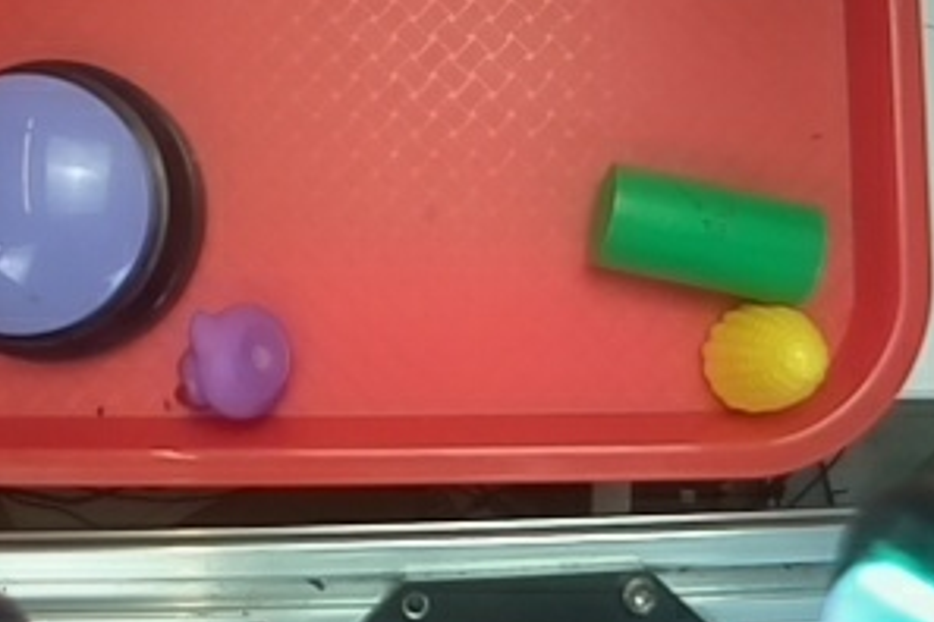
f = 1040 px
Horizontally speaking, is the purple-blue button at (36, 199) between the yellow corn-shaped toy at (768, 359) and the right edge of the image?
No.
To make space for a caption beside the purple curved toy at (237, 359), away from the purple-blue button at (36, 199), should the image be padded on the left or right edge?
Right.
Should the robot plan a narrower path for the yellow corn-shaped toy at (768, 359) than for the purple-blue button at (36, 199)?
Yes.
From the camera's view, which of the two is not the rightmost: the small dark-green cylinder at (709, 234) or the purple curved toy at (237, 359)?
The purple curved toy.
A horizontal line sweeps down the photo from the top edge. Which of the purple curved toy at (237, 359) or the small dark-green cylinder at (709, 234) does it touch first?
The small dark-green cylinder.
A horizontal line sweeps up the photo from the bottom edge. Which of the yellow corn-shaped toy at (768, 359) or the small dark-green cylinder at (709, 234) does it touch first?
The yellow corn-shaped toy.
